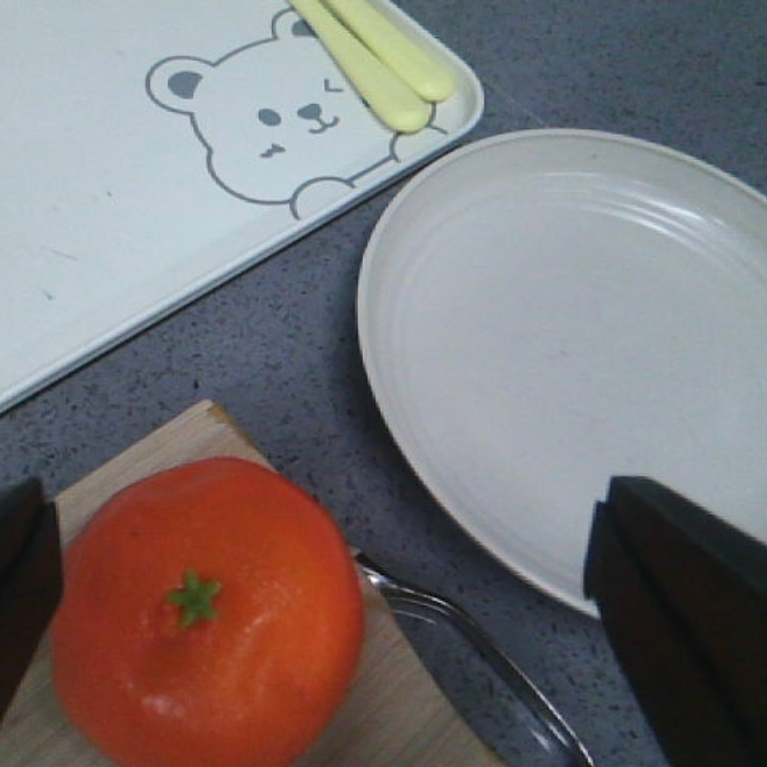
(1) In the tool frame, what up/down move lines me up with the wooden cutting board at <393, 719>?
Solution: down by 8.9 cm
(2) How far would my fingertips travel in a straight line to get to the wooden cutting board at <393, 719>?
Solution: ~11.0 cm
